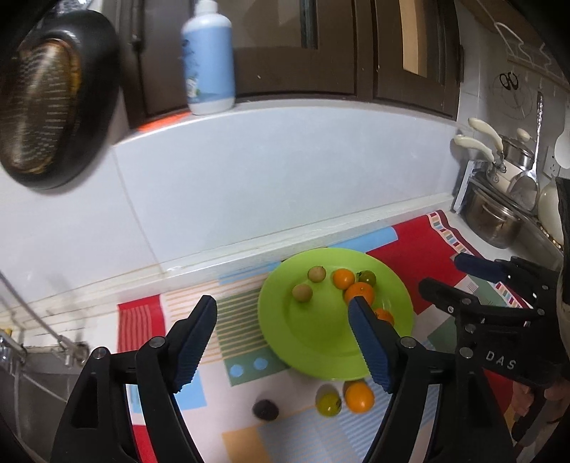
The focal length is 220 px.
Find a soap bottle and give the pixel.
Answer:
(208, 57)

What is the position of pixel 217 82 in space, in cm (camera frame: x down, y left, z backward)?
(-17.8, 7.2, -18.9)

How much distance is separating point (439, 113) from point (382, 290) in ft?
1.55

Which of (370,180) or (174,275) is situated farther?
(370,180)

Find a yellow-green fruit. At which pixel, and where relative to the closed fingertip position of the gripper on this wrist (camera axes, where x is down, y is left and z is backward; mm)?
[328,402], offset (132, -48, -48)

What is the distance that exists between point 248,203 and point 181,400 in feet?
0.90

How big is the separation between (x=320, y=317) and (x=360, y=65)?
16.36 inches

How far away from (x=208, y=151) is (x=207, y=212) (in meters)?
0.08

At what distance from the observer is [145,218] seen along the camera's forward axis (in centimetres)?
24.4

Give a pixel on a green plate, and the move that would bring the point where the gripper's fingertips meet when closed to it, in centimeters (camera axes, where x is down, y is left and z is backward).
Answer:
[320,342], offset (9.3, -4.9, -12.4)

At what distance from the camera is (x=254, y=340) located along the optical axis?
0.865ft

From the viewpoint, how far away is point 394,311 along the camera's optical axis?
27.0cm

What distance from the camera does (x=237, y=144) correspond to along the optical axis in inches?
9.29

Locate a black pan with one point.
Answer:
(53, 95)

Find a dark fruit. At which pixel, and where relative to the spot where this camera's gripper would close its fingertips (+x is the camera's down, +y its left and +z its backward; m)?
(265, 409), offset (0.137, 0.017, -0.045)

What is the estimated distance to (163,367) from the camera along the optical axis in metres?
0.06

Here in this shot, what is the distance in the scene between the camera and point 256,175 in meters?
0.27

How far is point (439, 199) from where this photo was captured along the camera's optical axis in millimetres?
452

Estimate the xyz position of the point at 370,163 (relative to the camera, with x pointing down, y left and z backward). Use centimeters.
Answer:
(-12.9, -14.5, -32.3)

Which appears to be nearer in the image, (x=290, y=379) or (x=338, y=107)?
(x=290, y=379)

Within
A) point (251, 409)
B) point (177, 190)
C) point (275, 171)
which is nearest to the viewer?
point (251, 409)

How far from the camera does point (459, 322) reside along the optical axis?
90 mm
